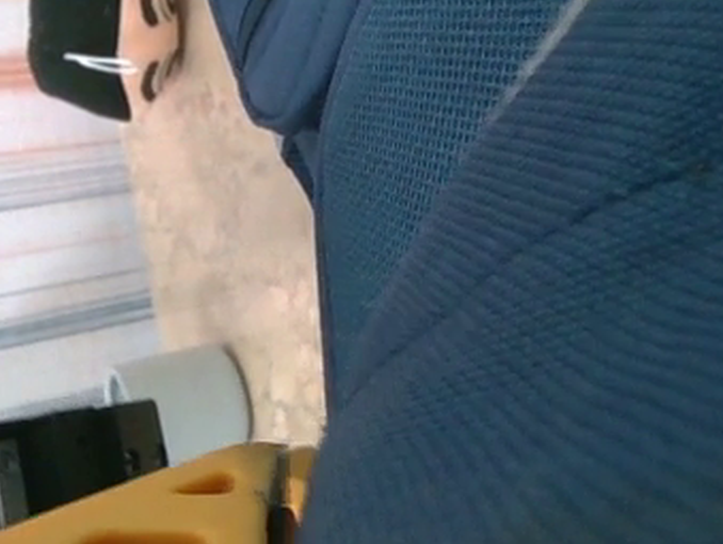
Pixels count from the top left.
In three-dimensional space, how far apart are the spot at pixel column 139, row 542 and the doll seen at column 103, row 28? 444 millimeters.
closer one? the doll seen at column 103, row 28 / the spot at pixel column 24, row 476 The spot at pixel column 24, row 476.
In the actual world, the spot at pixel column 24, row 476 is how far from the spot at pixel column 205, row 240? 346 millimeters.
